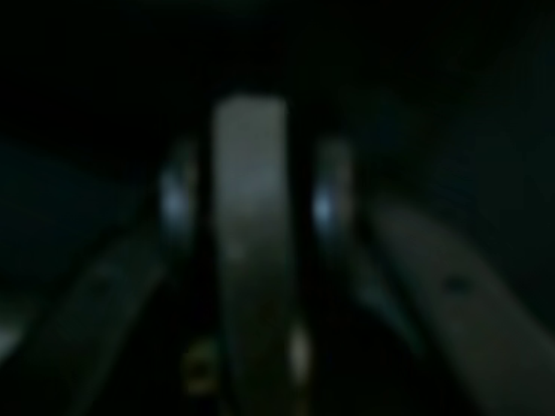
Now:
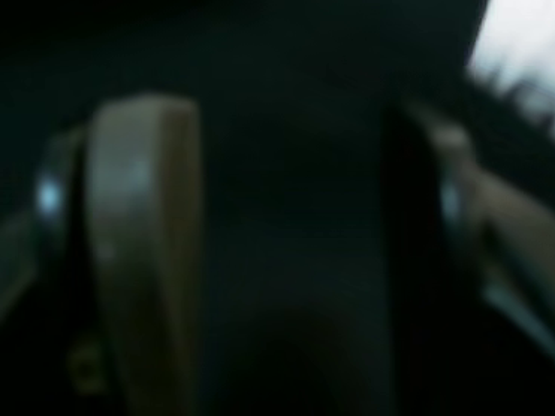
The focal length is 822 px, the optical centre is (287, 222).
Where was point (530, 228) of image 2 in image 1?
on the gripper
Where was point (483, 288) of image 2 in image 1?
on the gripper
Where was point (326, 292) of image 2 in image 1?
out of view
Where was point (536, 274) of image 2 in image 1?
on the gripper
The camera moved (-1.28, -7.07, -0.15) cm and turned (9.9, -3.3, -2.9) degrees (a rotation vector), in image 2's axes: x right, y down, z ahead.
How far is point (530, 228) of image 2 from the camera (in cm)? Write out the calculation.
Same point in image 1: it moves with the camera, so can't triangulate
Depth: about 9.2 cm
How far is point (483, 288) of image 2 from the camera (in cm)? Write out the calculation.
Same point in image 1: it moves with the camera, so can't triangulate
Depth: about 8.8 cm
